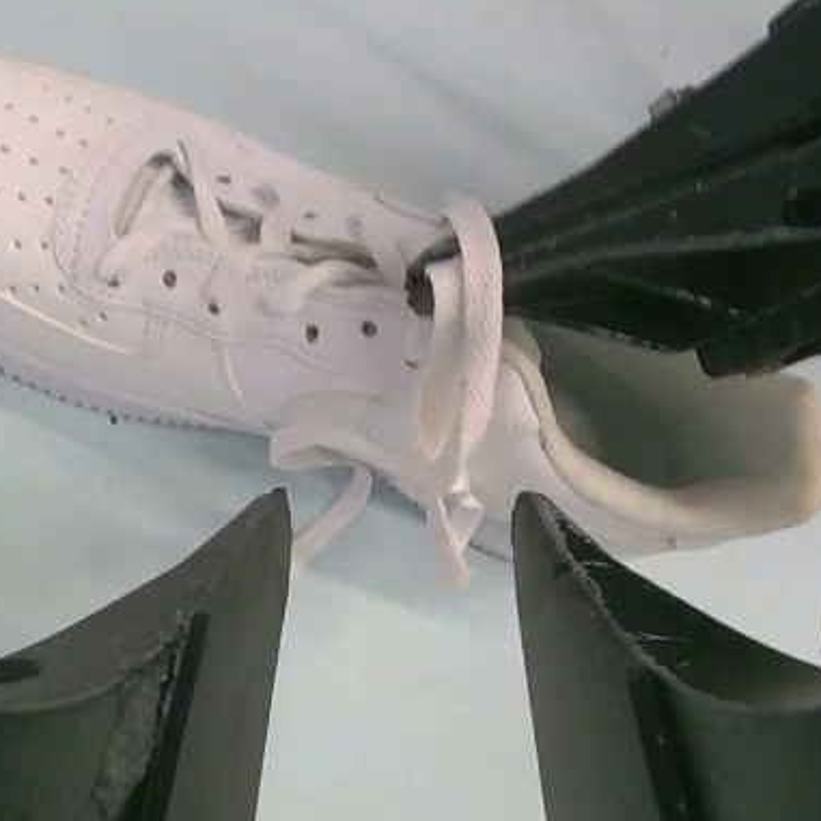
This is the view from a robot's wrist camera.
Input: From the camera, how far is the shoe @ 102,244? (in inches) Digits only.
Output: 8.2
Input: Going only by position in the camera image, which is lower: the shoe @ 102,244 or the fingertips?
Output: the fingertips
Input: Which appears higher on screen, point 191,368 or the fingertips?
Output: point 191,368
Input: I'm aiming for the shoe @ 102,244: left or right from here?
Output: left
